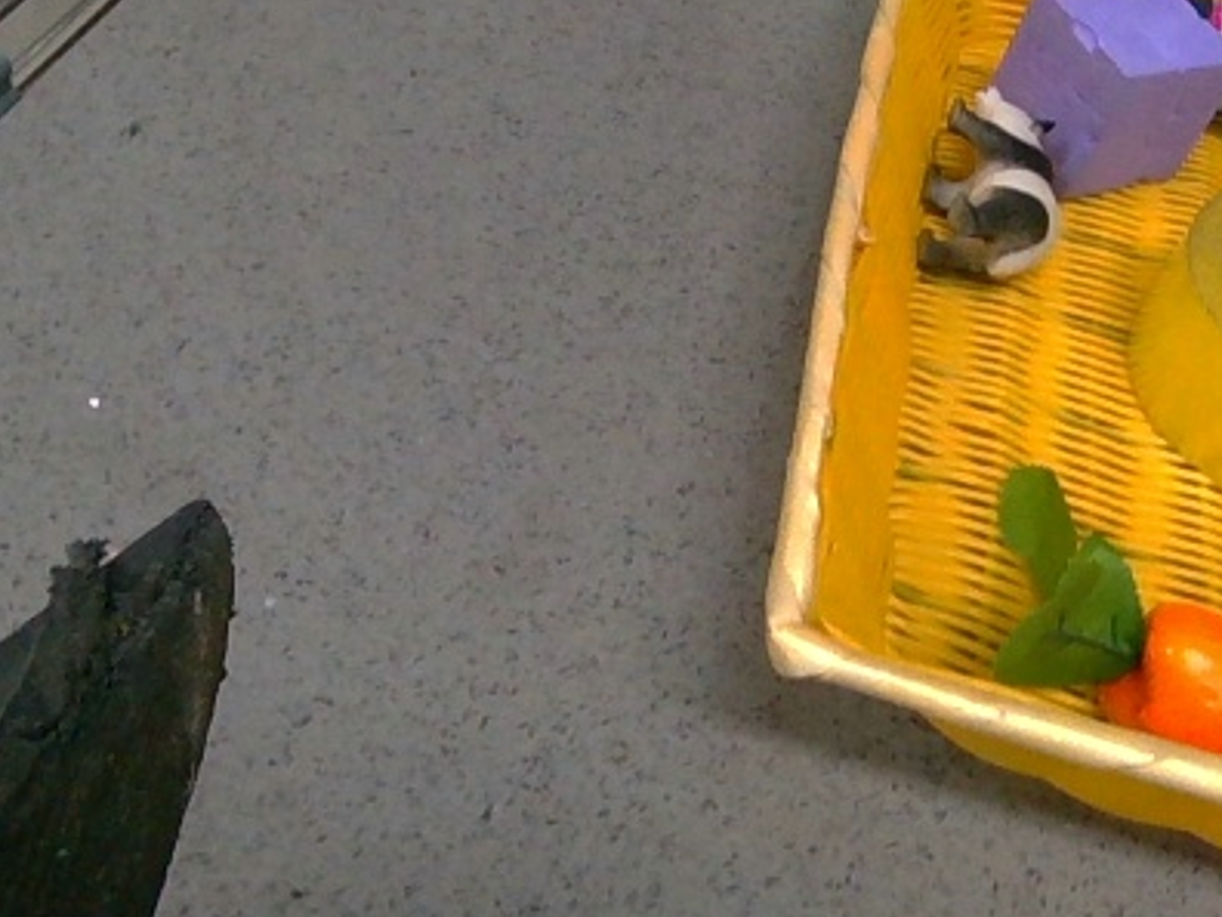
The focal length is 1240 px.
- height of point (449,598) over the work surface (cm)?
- 0.0 cm.
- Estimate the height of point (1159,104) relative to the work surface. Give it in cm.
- 5.0 cm.
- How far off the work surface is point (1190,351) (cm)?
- 3.6 cm.
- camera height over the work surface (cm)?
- 31.1 cm.
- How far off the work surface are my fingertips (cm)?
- 22.4 cm.
